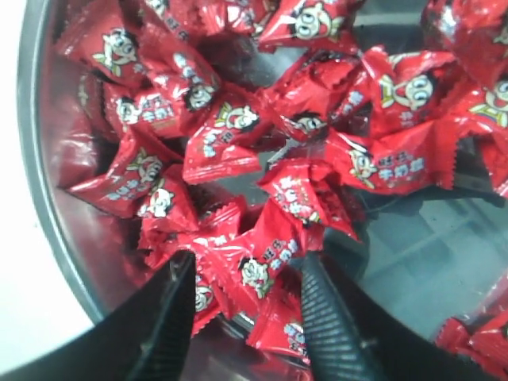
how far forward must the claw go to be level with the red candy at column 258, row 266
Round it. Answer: 0.02 m
